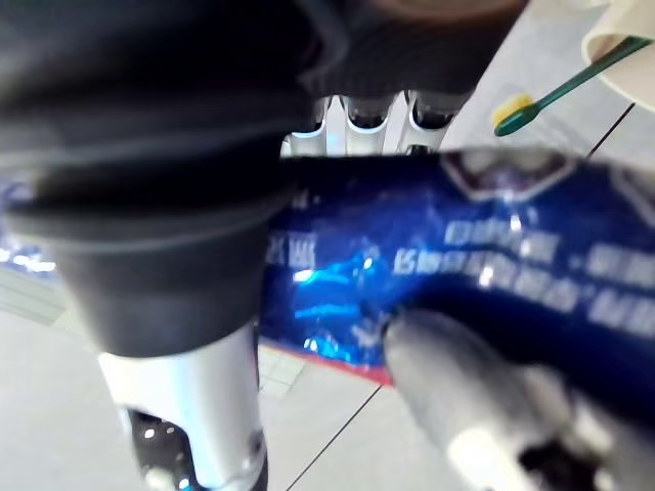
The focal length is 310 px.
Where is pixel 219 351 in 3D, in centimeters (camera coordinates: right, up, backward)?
(-2.2, -2.1, -6.9)

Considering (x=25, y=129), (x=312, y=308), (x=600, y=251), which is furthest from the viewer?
(x=312, y=308)

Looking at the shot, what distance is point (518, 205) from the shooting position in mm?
69

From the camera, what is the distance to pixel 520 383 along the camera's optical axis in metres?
0.065

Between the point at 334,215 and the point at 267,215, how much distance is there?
0.023 meters

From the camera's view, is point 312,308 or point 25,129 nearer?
point 25,129

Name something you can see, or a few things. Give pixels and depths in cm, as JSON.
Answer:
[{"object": "tube", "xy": [461, 261], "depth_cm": 7.6}]

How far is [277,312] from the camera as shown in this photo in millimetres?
92

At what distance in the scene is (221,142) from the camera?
49mm

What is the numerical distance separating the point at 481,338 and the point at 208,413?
6.5 centimetres

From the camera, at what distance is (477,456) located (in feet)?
0.205

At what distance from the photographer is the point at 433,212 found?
7.5cm

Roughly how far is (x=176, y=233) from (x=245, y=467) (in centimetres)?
6.6

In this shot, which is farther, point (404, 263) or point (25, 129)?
point (404, 263)

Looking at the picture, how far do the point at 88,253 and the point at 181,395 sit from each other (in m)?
0.037

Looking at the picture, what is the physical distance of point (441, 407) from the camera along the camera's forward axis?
2.73 inches

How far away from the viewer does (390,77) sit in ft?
0.209

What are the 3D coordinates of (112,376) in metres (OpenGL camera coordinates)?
(-0.044, -0.026, -0.066)
